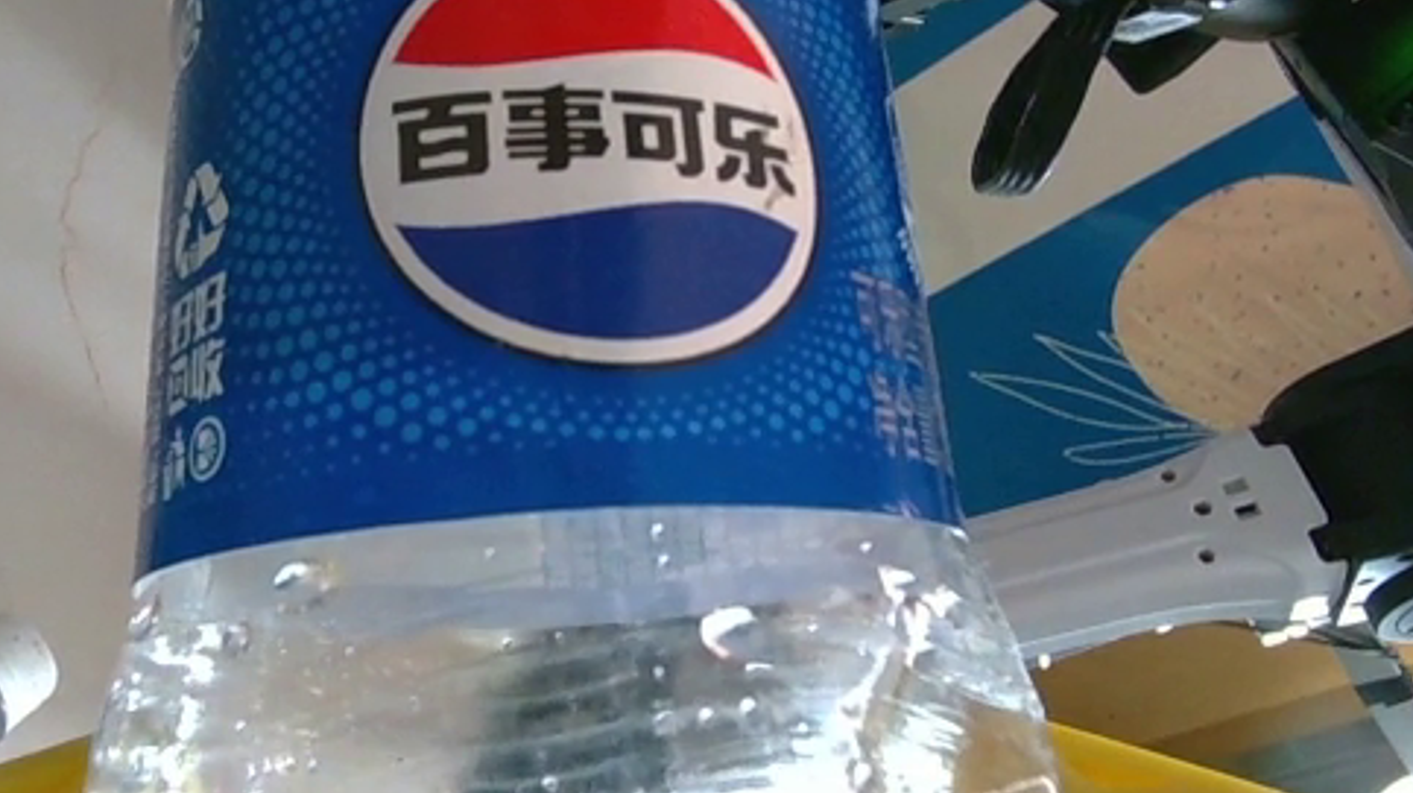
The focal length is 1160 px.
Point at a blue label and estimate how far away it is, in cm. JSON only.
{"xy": [533, 229], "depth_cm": 6.8}
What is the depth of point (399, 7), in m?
0.07
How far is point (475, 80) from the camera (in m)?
0.07
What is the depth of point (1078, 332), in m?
0.71
